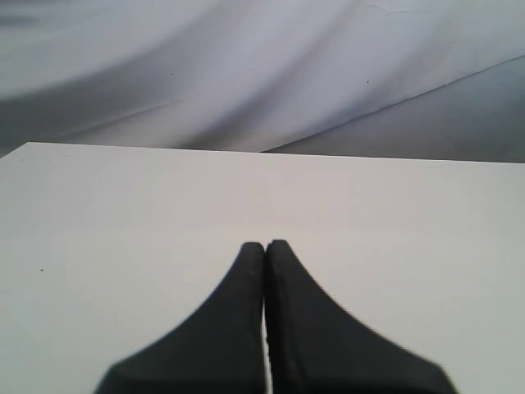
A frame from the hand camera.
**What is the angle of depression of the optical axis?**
29 degrees

